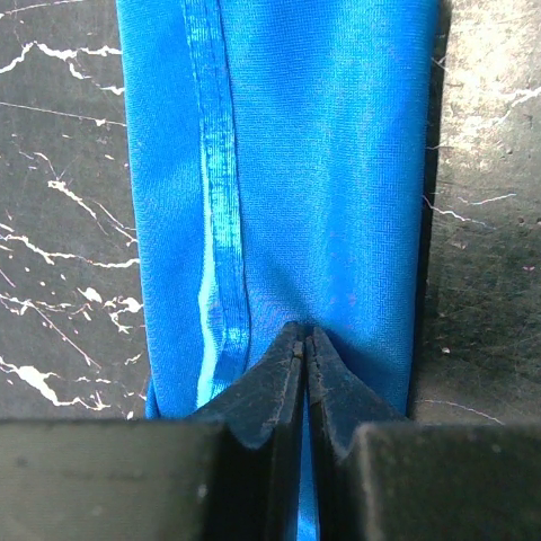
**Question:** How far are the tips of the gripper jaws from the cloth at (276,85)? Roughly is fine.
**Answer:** 71 mm

